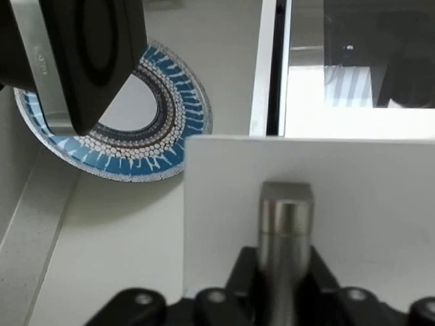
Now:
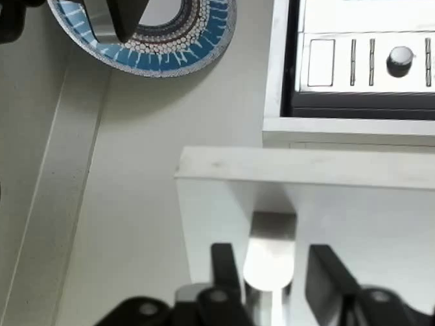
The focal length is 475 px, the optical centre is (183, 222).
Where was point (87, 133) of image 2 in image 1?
[46, 237]
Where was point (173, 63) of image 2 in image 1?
[145, 169]
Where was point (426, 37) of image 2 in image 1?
hidden
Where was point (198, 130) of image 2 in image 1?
[168, 239]
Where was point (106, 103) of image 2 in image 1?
[70, 207]
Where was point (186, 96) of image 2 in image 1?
[157, 203]
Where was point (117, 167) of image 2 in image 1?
[76, 276]
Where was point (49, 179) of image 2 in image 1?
out of view
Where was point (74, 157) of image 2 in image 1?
[28, 263]
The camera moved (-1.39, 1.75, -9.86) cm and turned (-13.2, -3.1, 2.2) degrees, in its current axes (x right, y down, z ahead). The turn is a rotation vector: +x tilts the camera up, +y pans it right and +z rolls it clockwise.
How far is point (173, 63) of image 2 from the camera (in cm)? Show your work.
Match in image 1: (145, 169)
Lens distortion: small
With the camera's turn undone = (145, 169) rotated by (13.2, 3.1, -2.2) degrees = (165, 55)
Disparity in x = 165 - 173 = -8 px, too small to triangulate
Depth: about 99.1 cm
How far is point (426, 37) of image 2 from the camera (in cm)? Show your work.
Match in image 1: hidden, so can't triangulate
Depth: about 56.1 cm
